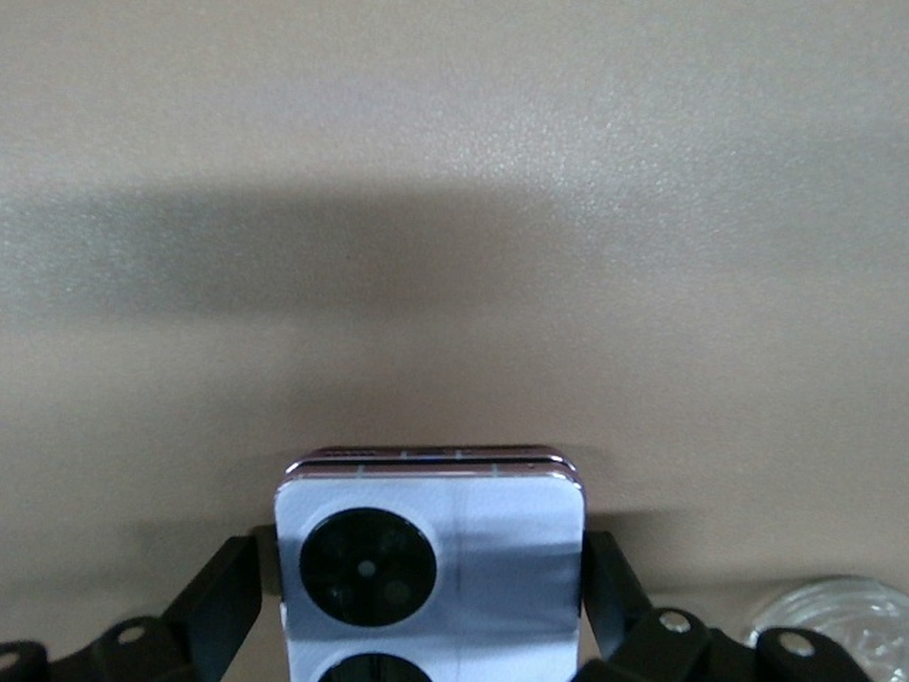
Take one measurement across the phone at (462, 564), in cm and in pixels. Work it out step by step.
Real size ≈ 7.3 cm
Edges: (281, 564), (580, 564)
Size in the image = 580 − 281 = 299 px
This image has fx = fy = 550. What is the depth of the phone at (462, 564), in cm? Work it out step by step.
Distance from the camera = focal length × real size / size in the image = 550 × 7.3 / 299 = 13.4 cm
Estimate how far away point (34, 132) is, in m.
0.123
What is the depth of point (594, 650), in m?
0.156
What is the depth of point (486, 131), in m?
0.124
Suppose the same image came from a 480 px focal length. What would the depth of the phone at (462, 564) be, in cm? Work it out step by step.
Distance from the camera = focal length × real size / size in the image = 480 × 7.3 / 299 = 11.7 cm
